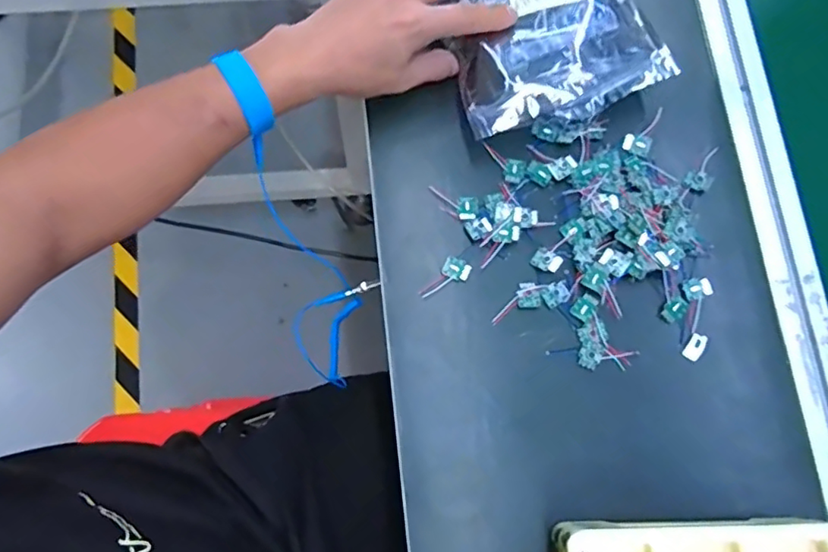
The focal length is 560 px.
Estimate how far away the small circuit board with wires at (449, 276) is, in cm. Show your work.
Edges: (456, 257), (426, 298)
True span ~ 4.0 cm
Apparent span = sqrt((456 - 426)**2 + (298 - 257)**2) = 51 px
Distance = focal length * true span / apparent span = 560 * 4.0 / 51 = 43.9 cm
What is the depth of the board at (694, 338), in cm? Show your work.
Edges: (695, 277), (695, 362)
True span ~ 6.4 cm
Apparent span = 362 - 277 = 85 px
Distance = focal length * true span / apparent span = 560 * 6.4 / 85 = 42.2 cm
